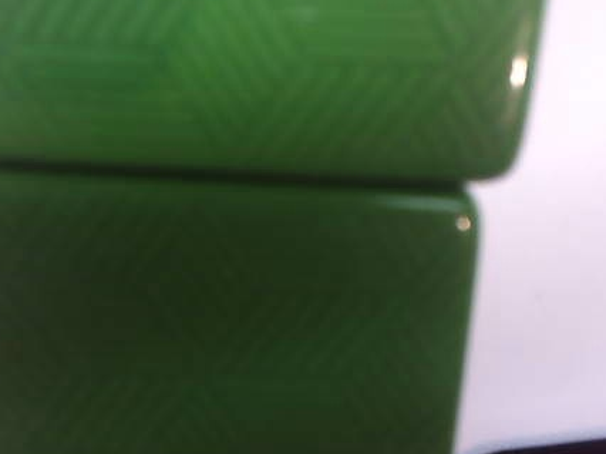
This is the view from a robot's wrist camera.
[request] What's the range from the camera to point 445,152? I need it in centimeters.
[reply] 4.8 cm
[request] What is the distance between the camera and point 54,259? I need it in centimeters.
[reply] 4.9 cm
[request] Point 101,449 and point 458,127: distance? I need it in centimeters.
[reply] 3.9 cm
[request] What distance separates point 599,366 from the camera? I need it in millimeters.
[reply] 106 mm
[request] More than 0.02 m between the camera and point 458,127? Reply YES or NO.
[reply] YES
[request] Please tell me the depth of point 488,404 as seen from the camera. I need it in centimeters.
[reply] 10.7 cm
